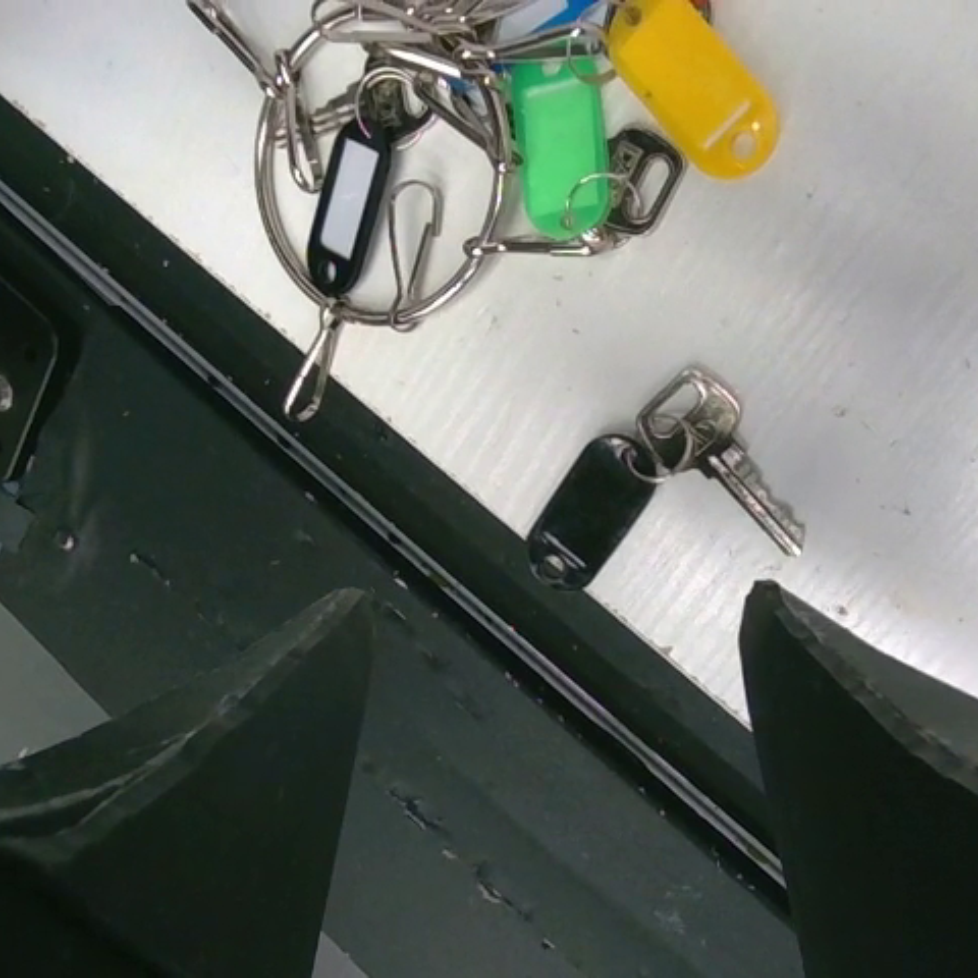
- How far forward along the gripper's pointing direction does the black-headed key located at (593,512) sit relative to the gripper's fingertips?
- About 6.3cm
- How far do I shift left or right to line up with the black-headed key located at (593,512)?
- 1.0cm to the right
